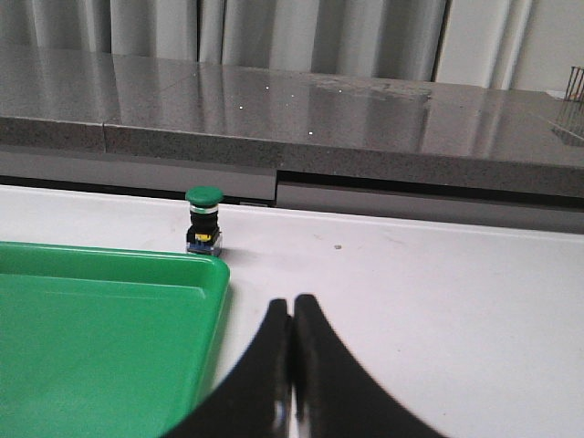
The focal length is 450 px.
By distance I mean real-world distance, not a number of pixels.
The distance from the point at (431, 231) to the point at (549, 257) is 0.142 meters.
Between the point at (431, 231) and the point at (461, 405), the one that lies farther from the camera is the point at (431, 231).
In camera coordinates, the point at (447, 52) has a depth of 1.133 meters.
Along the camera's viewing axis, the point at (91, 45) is 1.126 meters out.
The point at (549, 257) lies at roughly 0.556 meters from the camera.
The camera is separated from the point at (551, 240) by 0.598 meters.
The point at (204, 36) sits 1.118 meters from the camera.
